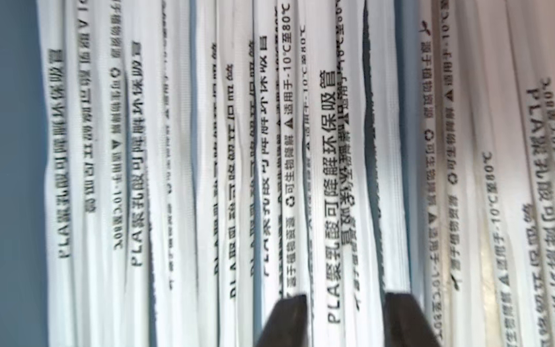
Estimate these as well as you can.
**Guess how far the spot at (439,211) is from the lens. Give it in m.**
0.168 meters

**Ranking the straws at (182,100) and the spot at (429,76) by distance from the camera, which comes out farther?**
The straws at (182,100)

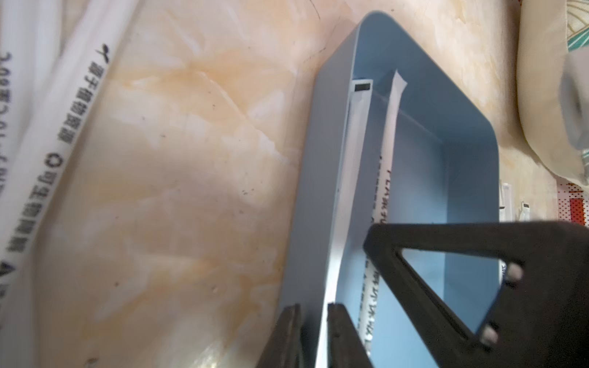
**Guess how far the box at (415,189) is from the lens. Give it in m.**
0.197 meters

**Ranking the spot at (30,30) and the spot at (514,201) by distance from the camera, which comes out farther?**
The spot at (514,201)

